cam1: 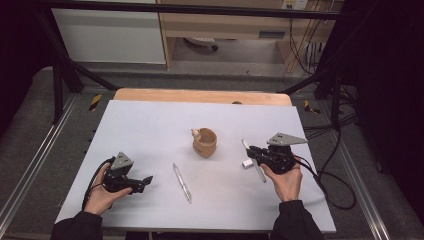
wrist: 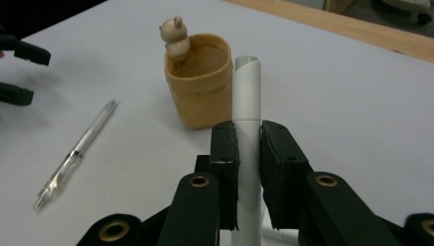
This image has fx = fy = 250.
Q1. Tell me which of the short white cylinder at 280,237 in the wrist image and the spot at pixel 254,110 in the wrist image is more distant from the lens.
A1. short white cylinder at 280,237 in the wrist image

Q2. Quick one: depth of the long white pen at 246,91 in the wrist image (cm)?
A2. 9.2

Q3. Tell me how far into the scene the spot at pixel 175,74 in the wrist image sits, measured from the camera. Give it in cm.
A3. 26.4

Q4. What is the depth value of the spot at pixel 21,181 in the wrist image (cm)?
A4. 26.5

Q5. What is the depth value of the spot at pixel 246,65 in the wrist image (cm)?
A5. 9.4

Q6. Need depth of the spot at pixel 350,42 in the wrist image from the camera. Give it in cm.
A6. 35.4

